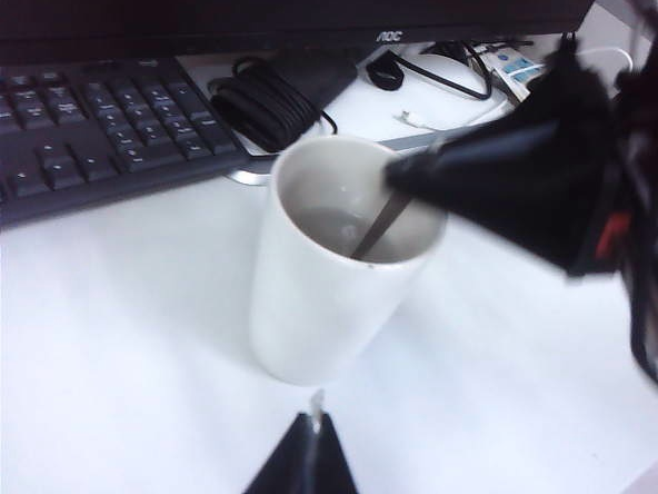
- closer_to_gripper the black keyboard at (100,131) or the cup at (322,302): the cup
